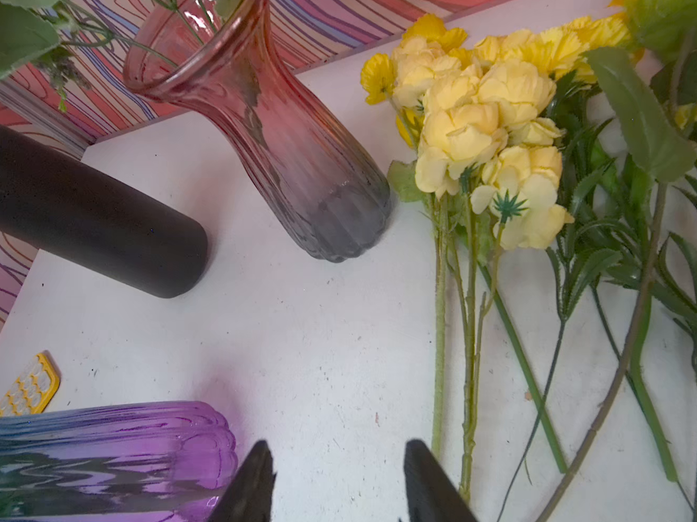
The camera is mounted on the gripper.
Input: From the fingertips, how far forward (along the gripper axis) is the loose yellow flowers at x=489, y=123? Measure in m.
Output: 0.187 metres
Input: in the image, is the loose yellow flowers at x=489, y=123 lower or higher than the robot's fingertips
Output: Higher
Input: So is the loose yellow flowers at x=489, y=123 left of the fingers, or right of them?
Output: Right
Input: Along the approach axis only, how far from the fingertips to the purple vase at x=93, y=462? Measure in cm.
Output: 8.6 centimetres
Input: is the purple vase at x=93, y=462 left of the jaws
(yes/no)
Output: Yes
